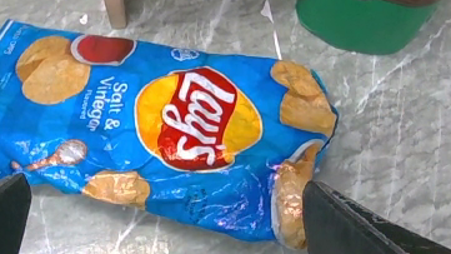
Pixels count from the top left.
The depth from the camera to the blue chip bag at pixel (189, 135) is 35.3 cm.
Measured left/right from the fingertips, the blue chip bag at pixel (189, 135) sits 0.8 cm right.
